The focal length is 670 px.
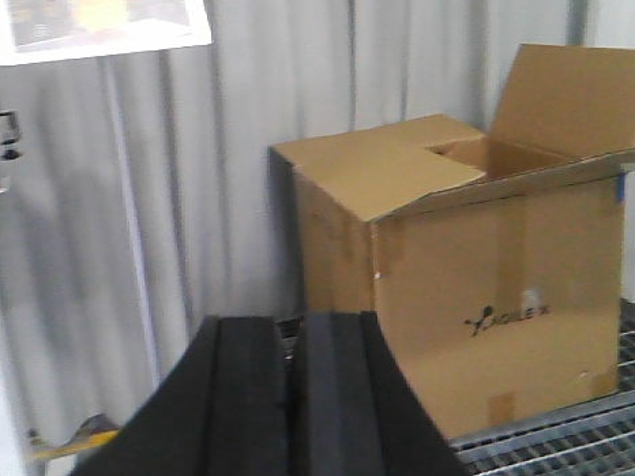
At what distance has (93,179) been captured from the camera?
1514 mm

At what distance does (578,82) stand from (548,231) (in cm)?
36.8

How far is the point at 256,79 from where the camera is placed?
5.309 feet

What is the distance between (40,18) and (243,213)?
2.861ft

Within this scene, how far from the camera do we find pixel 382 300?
1.150 meters

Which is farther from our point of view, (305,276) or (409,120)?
(409,120)

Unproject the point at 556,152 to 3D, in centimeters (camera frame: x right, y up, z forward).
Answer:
(48.8, 17.7, 139.5)

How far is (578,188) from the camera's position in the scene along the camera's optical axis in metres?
1.205

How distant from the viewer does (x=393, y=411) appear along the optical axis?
0.089 m

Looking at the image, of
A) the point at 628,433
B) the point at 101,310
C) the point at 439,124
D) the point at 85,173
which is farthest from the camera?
the point at 439,124

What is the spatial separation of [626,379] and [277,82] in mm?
1010

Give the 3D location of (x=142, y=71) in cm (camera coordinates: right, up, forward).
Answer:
(-38.6, 36.6, 144.9)

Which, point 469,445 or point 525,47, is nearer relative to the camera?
point 469,445

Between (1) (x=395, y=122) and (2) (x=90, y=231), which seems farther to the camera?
(1) (x=395, y=122)

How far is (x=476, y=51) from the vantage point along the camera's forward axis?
1697 millimetres

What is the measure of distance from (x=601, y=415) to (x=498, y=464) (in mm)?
242

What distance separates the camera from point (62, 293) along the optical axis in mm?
1593

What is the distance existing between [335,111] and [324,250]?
0.489 m

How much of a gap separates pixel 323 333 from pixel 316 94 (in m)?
1.627

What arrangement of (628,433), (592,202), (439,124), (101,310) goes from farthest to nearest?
(439,124)
(101,310)
(628,433)
(592,202)

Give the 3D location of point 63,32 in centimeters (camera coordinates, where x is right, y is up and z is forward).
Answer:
(-36.2, 29.3, 93.1)

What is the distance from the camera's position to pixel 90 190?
1.521 meters

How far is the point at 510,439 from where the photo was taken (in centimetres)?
129.8
